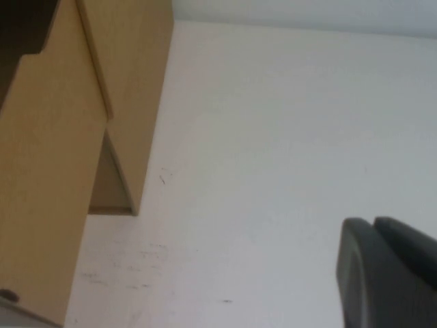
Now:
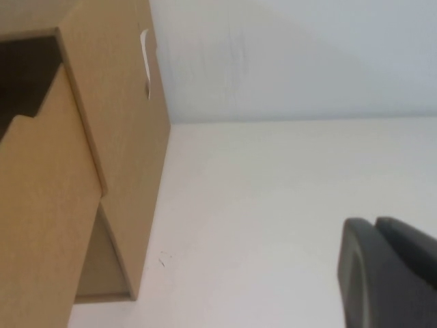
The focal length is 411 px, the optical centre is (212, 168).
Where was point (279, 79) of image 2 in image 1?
out of view
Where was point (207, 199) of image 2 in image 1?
[210, 115]
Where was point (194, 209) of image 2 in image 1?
[197, 124]
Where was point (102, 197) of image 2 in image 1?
[107, 122]
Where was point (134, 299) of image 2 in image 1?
[136, 215]
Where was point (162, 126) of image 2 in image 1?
[165, 26]
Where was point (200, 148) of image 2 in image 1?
[205, 54]
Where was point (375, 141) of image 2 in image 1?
[393, 63]
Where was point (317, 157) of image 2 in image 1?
[329, 76]
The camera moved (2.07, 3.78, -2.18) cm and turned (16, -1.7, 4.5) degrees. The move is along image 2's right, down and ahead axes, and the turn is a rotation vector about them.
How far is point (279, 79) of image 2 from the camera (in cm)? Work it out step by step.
Same point in image 1: out of view, so can't triangulate
Depth by eye ≈ 65.6 cm
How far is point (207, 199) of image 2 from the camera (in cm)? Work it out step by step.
Same point in image 1: (210, 115)
Lens distortion: small
With the camera's turn undone = (210, 115) rotated by (-16, 1.7, -4.5) degrees = (223, 230)
Parallax in y = 230 - 199 = 31 px
Pixels from centre = 230 - 168 = 62 px
Depth = (focal length × move down - pixels from centre × move ahead) / parallax = (411 × 3.78 - 62 × (-2.18)) / 31 = (1553.58 - (-135.16)) / 31 = 1688.74 / 31 = 54.5 cm
